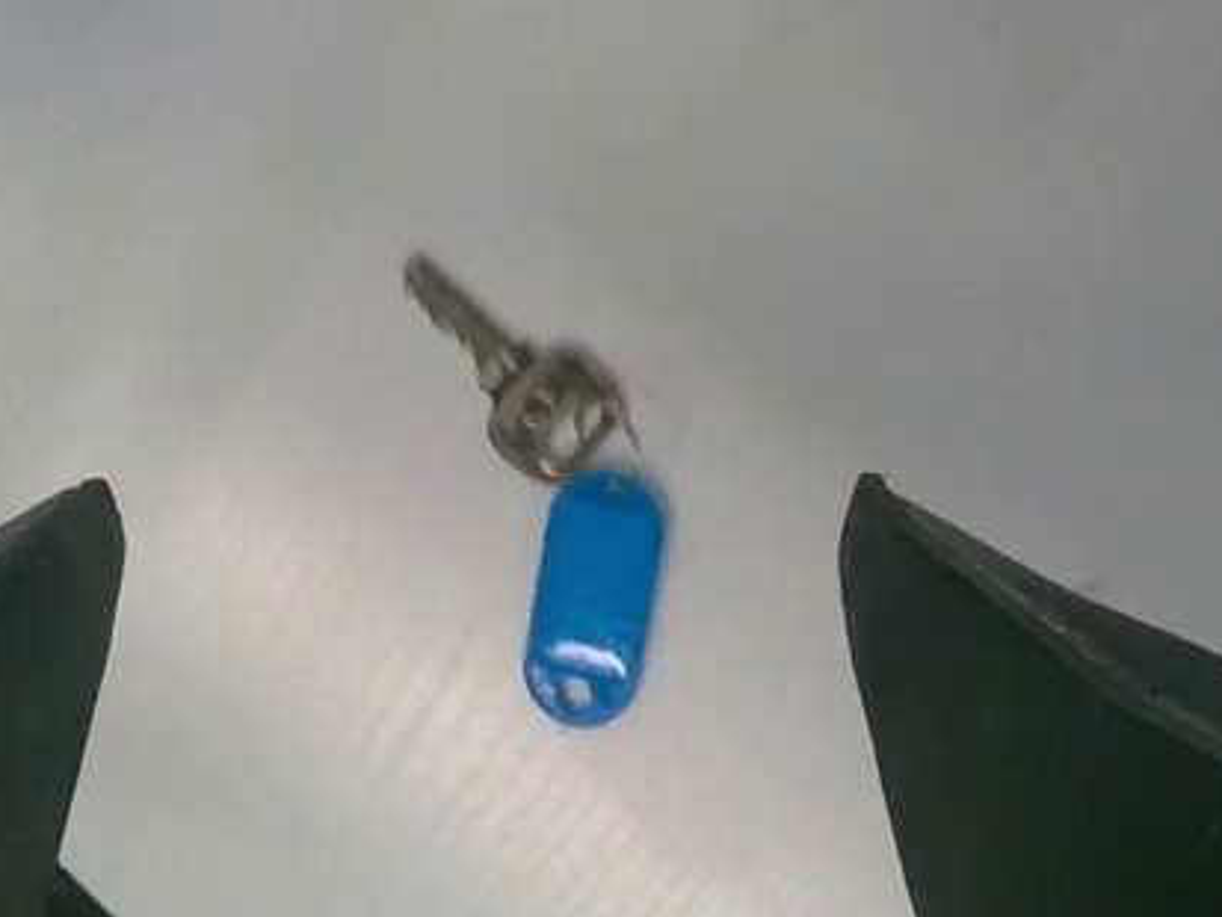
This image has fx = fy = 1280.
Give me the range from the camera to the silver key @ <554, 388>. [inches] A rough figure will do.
10
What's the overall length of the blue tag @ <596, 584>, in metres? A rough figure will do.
0.05
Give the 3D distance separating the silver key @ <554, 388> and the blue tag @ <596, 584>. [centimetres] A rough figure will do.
4
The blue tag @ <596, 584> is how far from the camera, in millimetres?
235
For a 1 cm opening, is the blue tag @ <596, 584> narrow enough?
No.
